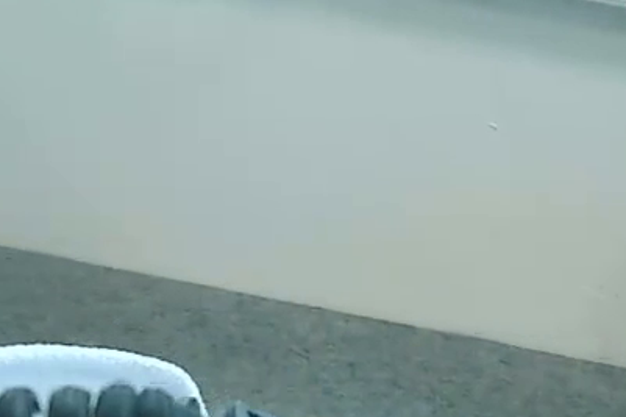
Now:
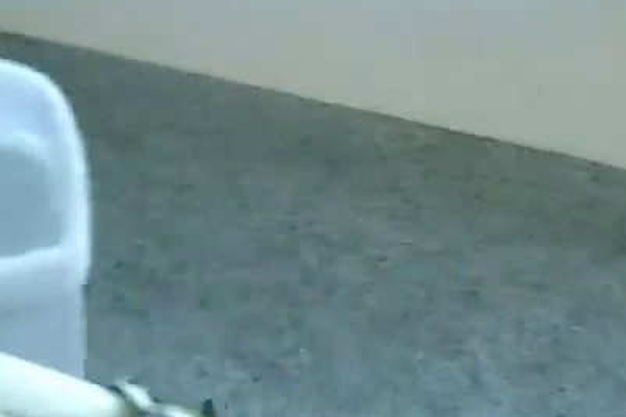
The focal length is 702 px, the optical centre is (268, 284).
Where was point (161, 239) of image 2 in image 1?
out of view
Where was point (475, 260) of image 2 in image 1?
out of view
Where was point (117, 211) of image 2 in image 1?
out of view
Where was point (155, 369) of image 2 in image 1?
out of view
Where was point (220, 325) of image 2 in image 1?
out of view
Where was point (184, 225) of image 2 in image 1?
out of view
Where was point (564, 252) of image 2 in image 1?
out of view
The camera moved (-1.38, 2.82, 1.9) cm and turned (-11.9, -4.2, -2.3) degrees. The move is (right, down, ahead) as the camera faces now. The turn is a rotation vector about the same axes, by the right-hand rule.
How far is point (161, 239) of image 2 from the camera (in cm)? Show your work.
Same point in image 1: out of view, so can't triangulate
Depth ≈ 37.2 cm
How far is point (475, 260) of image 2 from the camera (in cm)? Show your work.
Same point in image 1: out of view, so can't triangulate
Depth ≈ 39.2 cm
